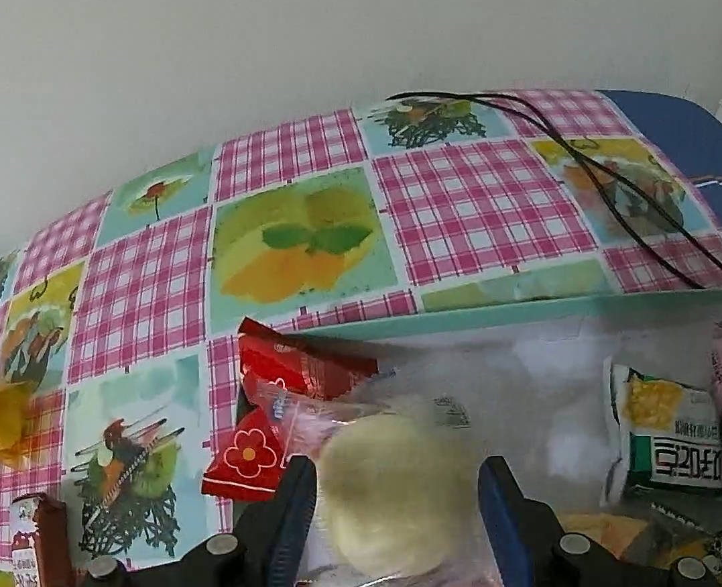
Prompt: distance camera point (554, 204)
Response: Around 24.9 centimetres.

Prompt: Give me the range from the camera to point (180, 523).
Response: 17.0 centimetres from the camera.

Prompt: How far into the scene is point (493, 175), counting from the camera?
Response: Somewhere near 27.2 centimetres.

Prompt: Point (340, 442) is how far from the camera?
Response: Depth: 11.2 centimetres.

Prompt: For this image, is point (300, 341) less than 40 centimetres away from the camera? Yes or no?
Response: Yes

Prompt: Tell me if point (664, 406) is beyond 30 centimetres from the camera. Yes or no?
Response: No

